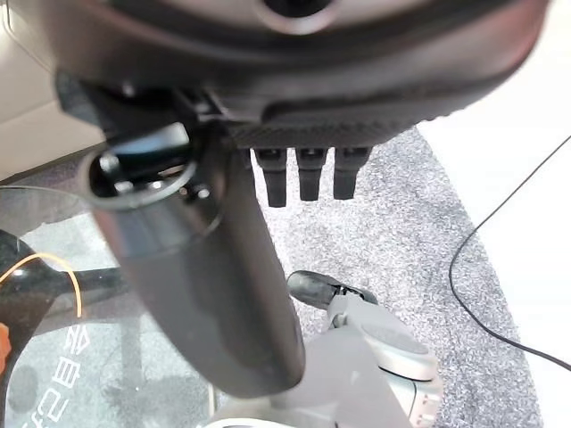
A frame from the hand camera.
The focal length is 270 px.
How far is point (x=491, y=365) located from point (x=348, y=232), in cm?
34.4
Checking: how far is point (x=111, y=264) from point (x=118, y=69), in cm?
30.2
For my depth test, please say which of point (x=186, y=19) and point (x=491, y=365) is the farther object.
point (x=491, y=365)
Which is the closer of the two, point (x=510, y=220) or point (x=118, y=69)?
point (x=118, y=69)
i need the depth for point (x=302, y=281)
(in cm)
55.0
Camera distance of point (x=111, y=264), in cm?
29.4
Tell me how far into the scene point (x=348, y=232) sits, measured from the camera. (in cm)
57.5
